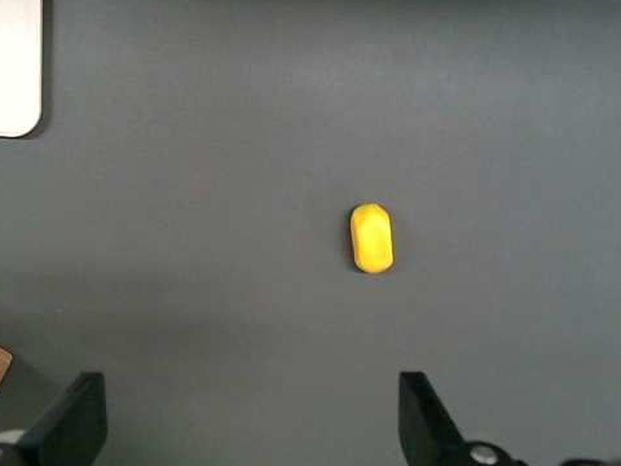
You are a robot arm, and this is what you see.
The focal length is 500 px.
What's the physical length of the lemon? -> 3.2 in, roughly.
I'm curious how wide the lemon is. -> roughly 1.8 in
